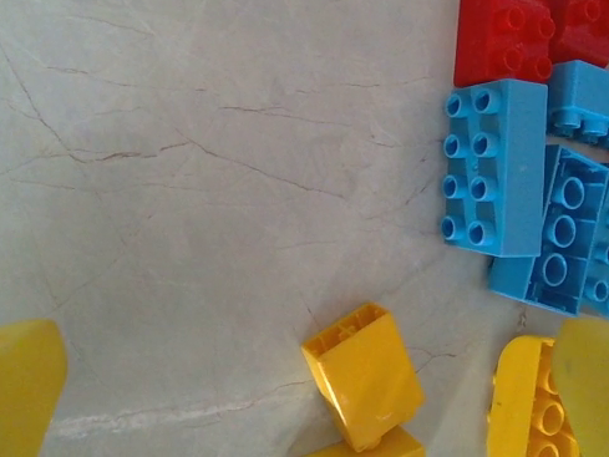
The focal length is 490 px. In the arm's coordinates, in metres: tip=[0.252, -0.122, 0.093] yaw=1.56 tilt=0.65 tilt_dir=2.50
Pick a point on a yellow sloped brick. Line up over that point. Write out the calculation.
Yellow sloped brick: at (361, 375)
Spot straight below the gripper: (211, 278)
Gap right in the image: about 0.047 m
Gap up in the image: about -0.034 m
Image right, in the arm's axes = (cos(yaw), sin(yaw)) = (cos(1.56), sin(1.56)) = (0.011, 1.000)
Image up, in the arm's axes = (-sin(yaw), cos(yaw)) = (-1.000, 0.011)
Move = gap right * image right + gap up * image up = 0.047 * (0.011, 1.000) + (-0.034) * (-1.000, 0.011) = (0.035, 0.047) m
Goal = tip + move = (0.252, -0.122) + (0.035, 0.047) = (0.287, -0.075) m
Distance to move = sqrt(0.035^2 + 0.047^2) = 0.059 m
Lined up to begin with (within 0.02 m)? 0.059 >= 0.02, so no
